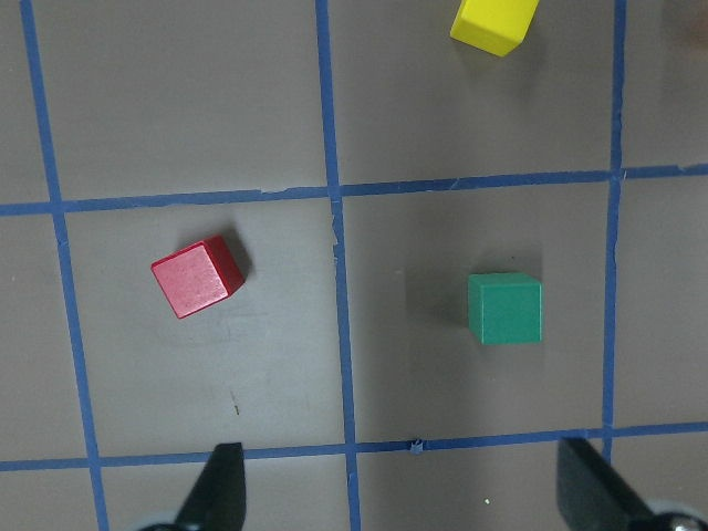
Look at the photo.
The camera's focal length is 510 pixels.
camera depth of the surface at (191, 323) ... 460 mm.
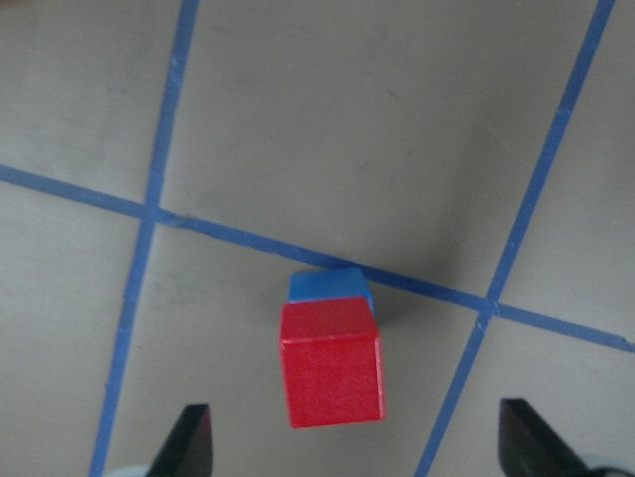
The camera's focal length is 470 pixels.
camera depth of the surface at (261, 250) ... 314 mm.
